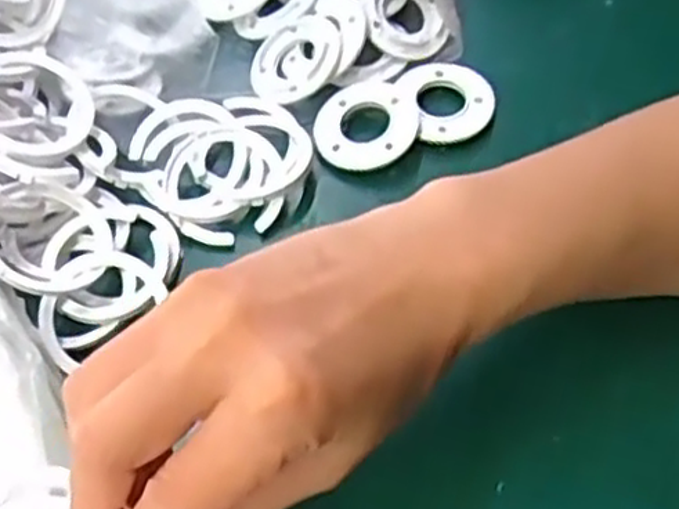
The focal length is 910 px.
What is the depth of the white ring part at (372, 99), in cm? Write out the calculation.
Opposite edges: (313, 126), (419, 126)
Actual size ≈ 4.5 cm
Apparent size = 419 - 313 = 106 px
Depth = focal length × actual size / apparent size = 910 × 4.5 / 106 = 38.6 cm
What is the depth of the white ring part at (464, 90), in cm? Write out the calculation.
Opposite edges: (396, 87), (492, 87)
Actual size ≈ 4.2 cm
Apparent size = 492 - 396 = 96 px
Depth = focal length × actual size / apparent size = 910 × 4.2 / 96 = 39.8 cm
